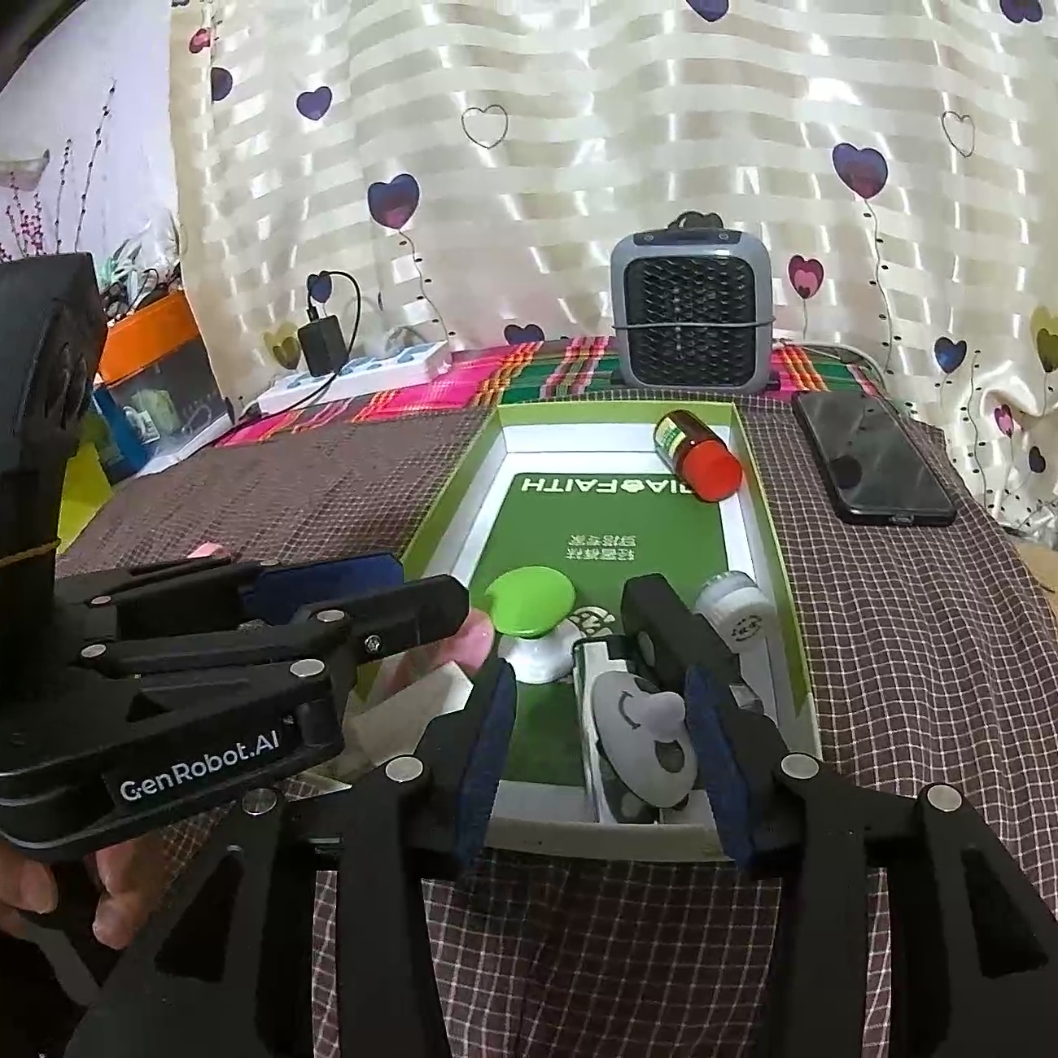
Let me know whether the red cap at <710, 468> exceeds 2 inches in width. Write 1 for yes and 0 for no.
0
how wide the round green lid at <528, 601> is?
1.2 inches
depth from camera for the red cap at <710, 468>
9.6 inches
